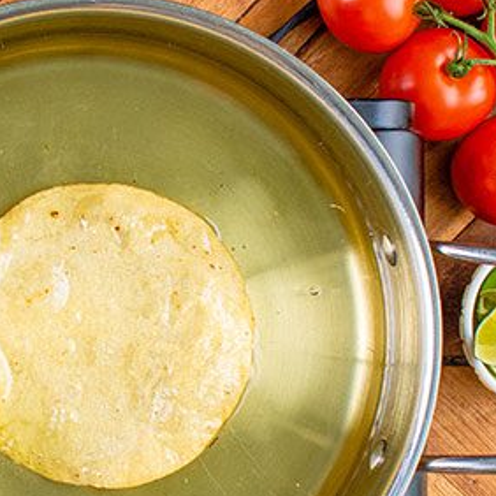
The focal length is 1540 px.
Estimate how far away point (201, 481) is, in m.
0.699
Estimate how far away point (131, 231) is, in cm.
68.7
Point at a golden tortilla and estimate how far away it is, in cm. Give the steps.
Pixel: (101, 333)
Edge pixels: (2, 217), (203, 449)
Size in pixels = √((203 − 2)² + (449 − 217)²) = 307 px
True size ≈ 13.7 cm
Distance from the camera = focal length × true size ÷ size in pixels = 1540 × 13.7 ÷ 307 = 68.7 cm
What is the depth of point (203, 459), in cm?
69.8
